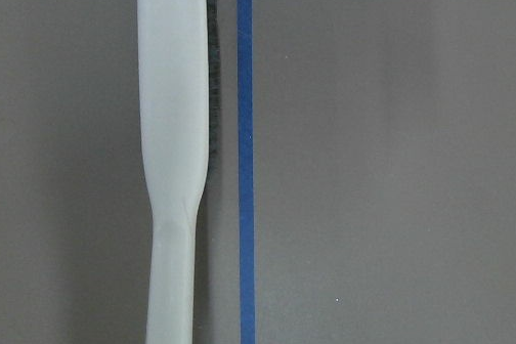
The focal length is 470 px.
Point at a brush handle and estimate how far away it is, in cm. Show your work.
Location: (173, 58)
Edge pixels: (144, 166), (205, 165)
Apparent span = sqrt((205 - 144)^2 + (166 - 165)^2) = 61 px
Real span: about 3.7 cm
Depth = focal length * real span / apparent span = 470 * 3.7 / 61 = 28.5 cm
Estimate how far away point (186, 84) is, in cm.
28.9
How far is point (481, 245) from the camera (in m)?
0.332
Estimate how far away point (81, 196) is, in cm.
31.9
